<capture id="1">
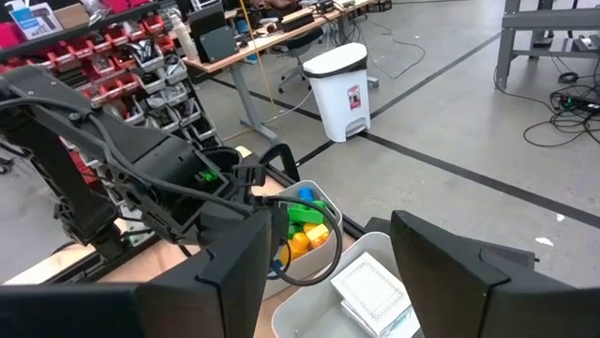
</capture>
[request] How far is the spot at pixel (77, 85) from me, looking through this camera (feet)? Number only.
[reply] 6.1
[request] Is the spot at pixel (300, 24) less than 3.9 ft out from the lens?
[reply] Nope.
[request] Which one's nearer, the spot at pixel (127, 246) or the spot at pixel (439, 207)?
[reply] spot at pixel (127, 246)
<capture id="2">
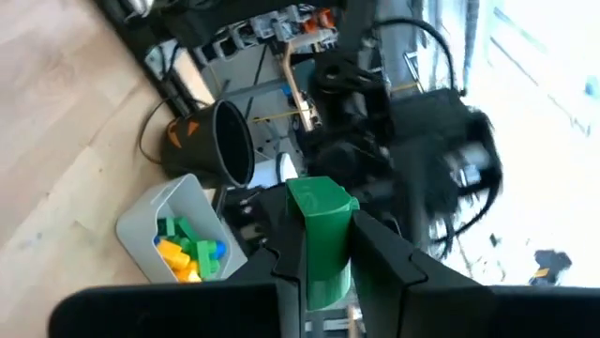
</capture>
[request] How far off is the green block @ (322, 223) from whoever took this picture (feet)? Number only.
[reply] 0.3
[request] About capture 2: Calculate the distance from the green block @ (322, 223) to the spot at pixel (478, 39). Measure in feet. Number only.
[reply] 16.7
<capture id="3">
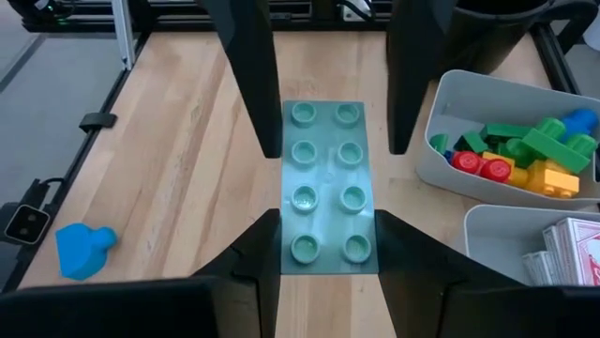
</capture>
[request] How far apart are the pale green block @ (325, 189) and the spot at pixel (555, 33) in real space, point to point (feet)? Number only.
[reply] 2.2
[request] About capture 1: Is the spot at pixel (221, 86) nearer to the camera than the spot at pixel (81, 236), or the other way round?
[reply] spot at pixel (81, 236)
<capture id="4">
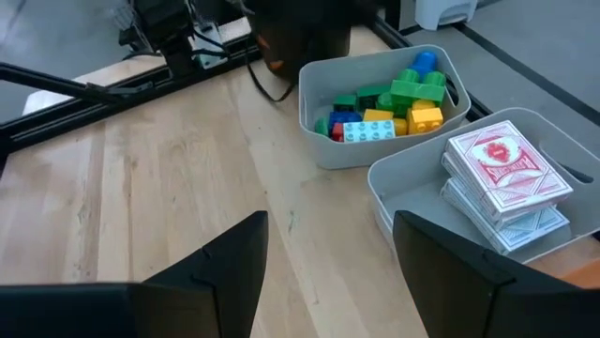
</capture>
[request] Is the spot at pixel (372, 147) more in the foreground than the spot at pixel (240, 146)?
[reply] Yep.
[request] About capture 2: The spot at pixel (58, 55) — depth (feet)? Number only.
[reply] 1.4
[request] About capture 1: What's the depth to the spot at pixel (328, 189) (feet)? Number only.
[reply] 6.4
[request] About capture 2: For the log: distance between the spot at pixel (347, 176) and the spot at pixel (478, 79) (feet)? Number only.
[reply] 17.0
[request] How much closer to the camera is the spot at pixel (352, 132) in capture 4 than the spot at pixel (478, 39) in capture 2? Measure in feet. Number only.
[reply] 12.4
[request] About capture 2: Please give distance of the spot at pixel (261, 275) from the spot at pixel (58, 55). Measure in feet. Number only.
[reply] 1.7
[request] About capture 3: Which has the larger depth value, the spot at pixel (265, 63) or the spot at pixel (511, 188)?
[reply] spot at pixel (511, 188)
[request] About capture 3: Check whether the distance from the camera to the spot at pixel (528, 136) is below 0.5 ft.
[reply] Nope.
